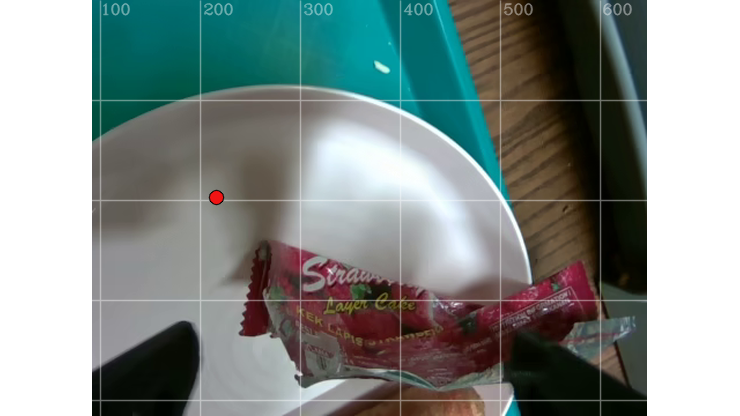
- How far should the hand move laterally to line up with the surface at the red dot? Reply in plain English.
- It's 4.6 centimeters to the left.
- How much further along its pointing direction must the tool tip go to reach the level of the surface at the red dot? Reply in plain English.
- 4.5 centimeters more.
